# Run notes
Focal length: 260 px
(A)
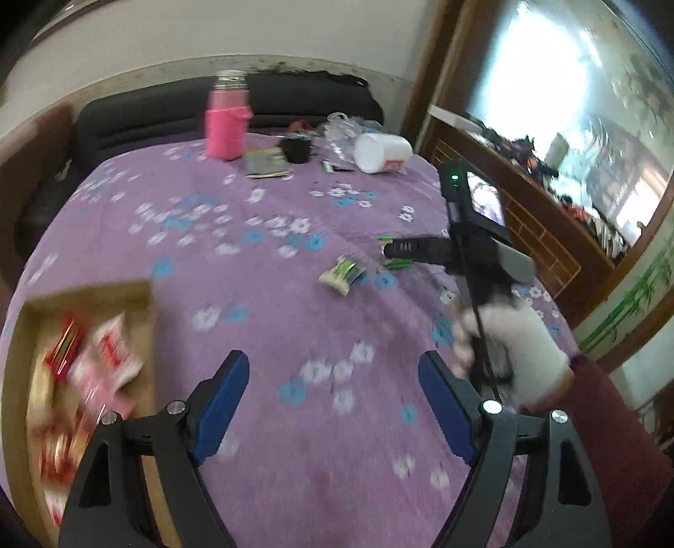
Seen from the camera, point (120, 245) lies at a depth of 0.256 metres.
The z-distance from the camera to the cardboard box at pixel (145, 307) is 0.208 metres.
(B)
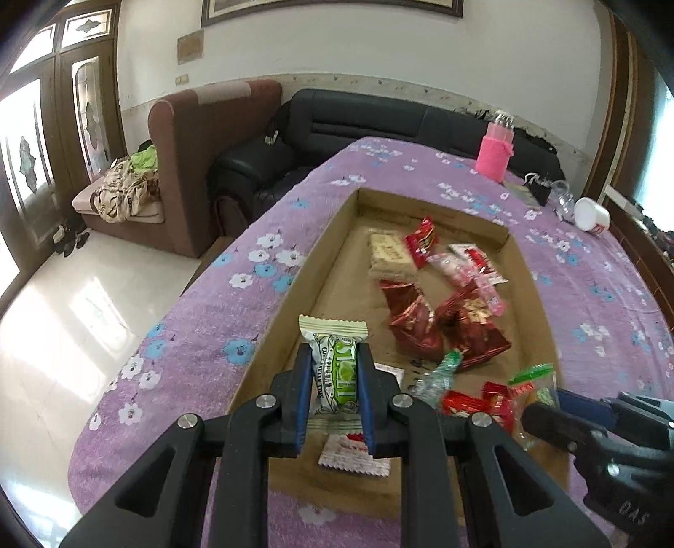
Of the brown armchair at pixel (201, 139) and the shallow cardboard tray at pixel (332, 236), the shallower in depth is the shallow cardboard tray.
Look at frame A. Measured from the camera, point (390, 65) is 1.253 metres away.
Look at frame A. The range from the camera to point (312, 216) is 0.357 metres.
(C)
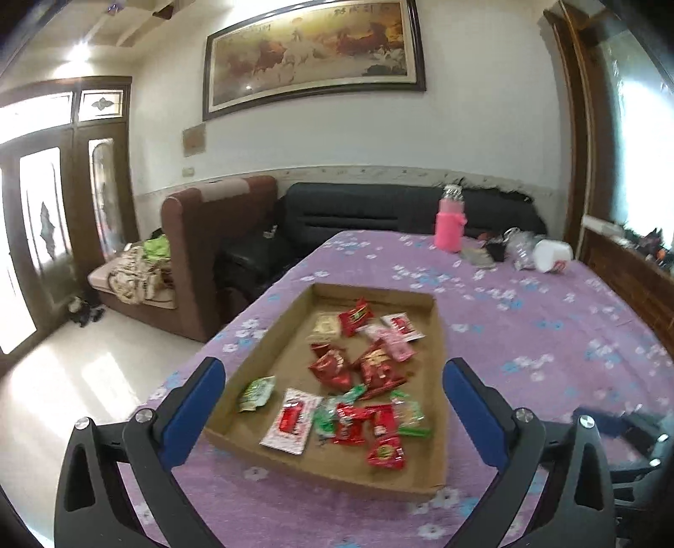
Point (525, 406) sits 0.216 metres from the camera.
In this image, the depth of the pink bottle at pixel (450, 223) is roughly 0.638 metres.
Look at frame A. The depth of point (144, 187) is 0.346 metres.
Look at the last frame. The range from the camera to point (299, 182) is 1.789 metres.
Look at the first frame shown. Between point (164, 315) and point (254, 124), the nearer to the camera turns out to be point (164, 315).
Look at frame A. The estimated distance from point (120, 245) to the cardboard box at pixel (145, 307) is 0.132 metres.
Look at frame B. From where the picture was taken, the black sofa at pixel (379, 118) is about 1.258 metres away.
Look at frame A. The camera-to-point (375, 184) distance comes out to 0.481 metres.
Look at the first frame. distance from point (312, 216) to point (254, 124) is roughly 1.137 metres
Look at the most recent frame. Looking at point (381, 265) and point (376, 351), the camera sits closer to point (376, 351).
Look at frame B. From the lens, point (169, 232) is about 1.212 metres away.
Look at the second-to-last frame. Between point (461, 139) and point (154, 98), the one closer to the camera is point (461, 139).
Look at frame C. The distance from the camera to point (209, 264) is 1.335 metres.
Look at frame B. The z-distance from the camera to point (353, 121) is 1.299 metres.
